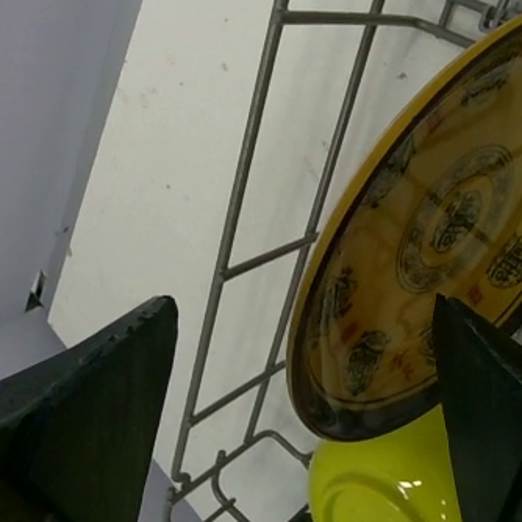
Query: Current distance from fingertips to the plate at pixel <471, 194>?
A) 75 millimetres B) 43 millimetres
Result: A
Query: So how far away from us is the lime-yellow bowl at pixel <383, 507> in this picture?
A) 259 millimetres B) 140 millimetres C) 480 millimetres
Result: A
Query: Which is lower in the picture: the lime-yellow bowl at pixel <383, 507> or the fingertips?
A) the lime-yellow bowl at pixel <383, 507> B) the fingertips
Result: A
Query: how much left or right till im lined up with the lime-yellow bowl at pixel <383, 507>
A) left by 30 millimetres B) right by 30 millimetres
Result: B
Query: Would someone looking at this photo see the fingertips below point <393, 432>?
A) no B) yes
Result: A
